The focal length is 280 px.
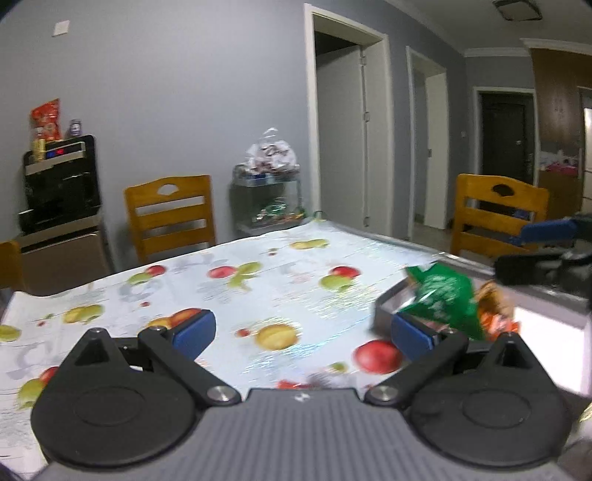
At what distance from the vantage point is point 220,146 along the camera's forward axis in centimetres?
141.2

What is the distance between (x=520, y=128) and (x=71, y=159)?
4.546m

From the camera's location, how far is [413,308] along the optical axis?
25.8 cm

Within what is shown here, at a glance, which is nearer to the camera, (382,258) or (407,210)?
(382,258)

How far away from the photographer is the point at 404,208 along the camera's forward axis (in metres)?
2.610

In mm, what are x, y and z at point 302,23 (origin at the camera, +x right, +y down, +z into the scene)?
(14, -1552, 1451)

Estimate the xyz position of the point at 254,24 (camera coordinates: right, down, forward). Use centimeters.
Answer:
(-28.8, -137.7, 127.5)

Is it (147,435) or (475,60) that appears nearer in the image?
(147,435)

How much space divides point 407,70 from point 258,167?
6.653 ft

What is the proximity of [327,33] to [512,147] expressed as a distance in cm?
290.7

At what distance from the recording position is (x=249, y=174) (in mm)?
1348

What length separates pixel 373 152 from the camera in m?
2.397

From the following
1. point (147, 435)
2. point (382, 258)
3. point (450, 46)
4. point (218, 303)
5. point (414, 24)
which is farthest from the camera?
point (450, 46)

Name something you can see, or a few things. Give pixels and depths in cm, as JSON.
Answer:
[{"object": "fruit-print tablecloth", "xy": [259, 289], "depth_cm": 45.7}, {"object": "green snack bag", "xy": [444, 300], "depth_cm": 25.6}, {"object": "dark-rimmed box", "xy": [385, 309], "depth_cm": 31.3}]

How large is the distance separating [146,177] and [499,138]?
13.570ft

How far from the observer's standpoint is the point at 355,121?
7.912 feet

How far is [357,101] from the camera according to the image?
2.320m

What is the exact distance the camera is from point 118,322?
0.351 meters
